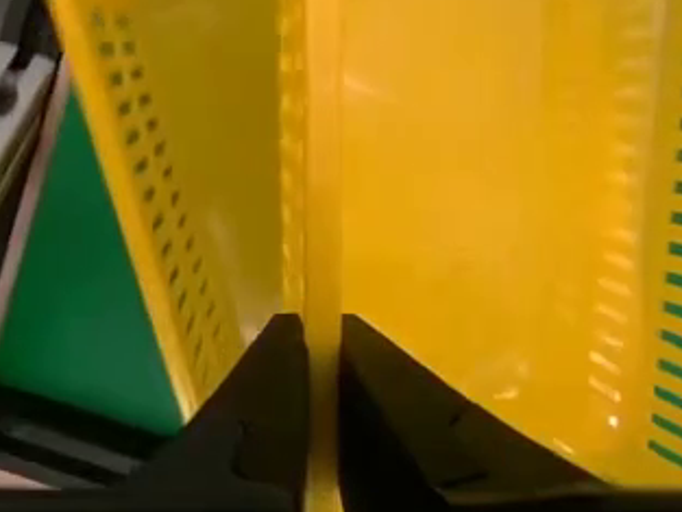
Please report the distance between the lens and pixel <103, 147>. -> 15.8 cm
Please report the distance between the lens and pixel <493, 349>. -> 21.1 cm
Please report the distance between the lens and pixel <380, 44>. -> 18.0 cm
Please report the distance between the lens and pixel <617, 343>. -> 21.7 cm
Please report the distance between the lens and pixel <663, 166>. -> 20.4 cm
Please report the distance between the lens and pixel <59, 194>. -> 21.6 cm
